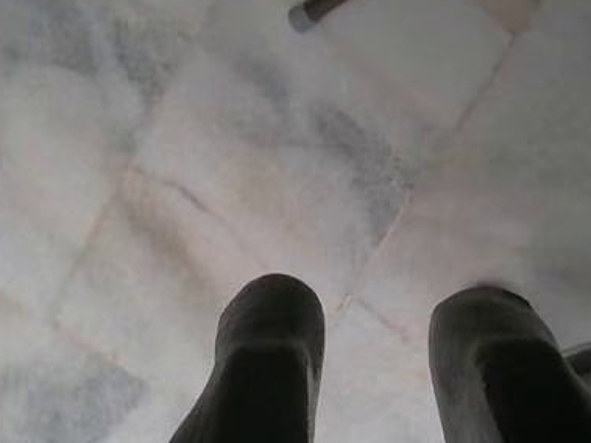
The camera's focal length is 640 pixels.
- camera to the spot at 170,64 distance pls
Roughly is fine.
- 27 in.
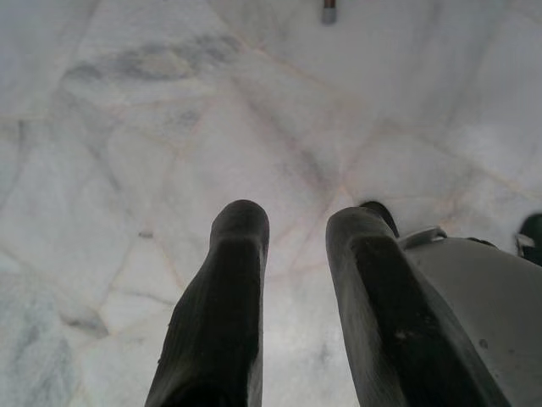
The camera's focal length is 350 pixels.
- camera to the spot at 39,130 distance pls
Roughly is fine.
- 29 in.
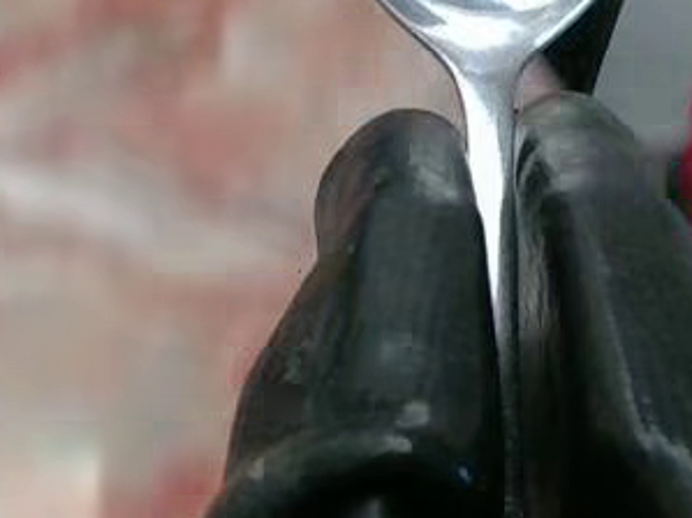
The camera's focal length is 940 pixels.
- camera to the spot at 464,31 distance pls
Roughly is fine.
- 4 in.
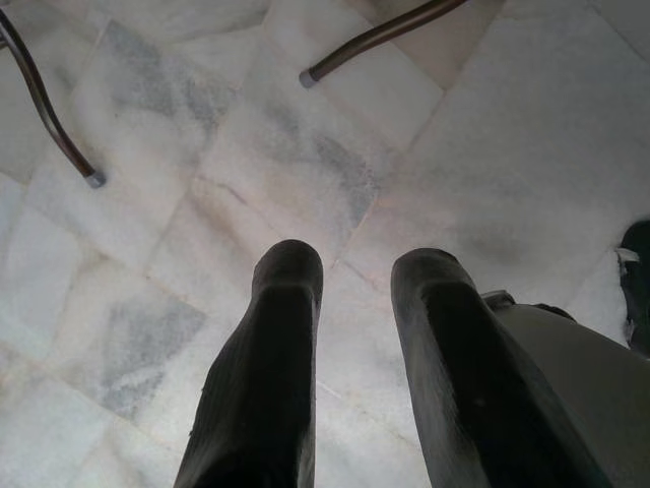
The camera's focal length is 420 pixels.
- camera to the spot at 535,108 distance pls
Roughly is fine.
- 23 in.
